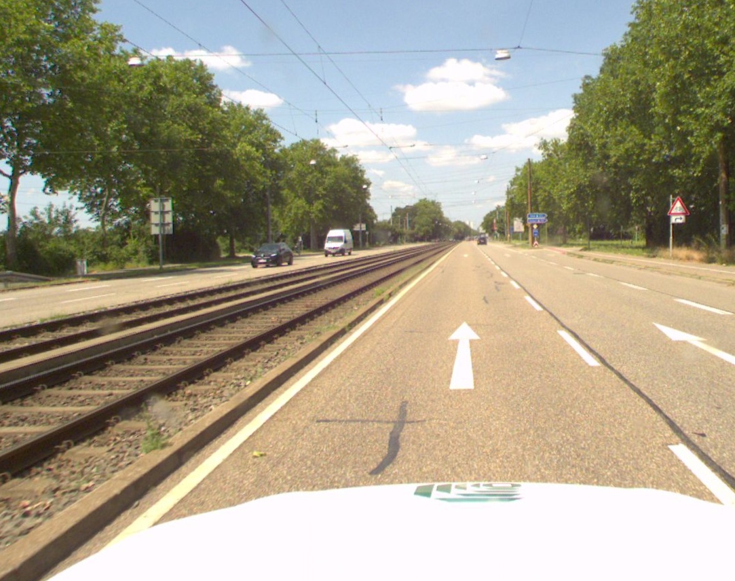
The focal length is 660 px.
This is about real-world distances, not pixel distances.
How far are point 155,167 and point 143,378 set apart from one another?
143ft

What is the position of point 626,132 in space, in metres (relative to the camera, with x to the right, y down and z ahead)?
(15.04, -8.97, 35.67)

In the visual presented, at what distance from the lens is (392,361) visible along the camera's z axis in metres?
8.42

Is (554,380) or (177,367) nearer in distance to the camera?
(554,380)

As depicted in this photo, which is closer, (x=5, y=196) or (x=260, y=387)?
(x=260, y=387)

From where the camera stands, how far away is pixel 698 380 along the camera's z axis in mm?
6594

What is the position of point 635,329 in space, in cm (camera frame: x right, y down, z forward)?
(441, 64, 1028)

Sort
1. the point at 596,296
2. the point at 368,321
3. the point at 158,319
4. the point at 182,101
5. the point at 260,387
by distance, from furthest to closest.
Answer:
the point at 182,101
the point at 596,296
the point at 158,319
the point at 368,321
the point at 260,387

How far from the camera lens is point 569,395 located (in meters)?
6.21

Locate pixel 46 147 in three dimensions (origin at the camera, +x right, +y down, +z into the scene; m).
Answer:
(-16.46, -7.53, 36.83)

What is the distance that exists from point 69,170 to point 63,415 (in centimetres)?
3409

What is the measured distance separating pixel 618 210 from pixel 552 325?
156ft

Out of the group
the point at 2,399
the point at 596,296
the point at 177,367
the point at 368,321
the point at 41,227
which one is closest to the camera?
the point at 2,399

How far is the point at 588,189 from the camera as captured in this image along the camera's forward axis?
189 feet

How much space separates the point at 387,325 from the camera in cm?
1182

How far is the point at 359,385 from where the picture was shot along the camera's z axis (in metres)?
7.13

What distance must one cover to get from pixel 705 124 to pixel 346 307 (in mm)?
18590

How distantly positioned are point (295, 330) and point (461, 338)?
311 centimetres

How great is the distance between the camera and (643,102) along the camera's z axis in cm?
3609

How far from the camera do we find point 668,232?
5051cm

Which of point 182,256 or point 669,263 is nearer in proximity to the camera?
point 669,263

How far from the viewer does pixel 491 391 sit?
21.6 ft

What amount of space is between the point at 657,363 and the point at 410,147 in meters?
24.0
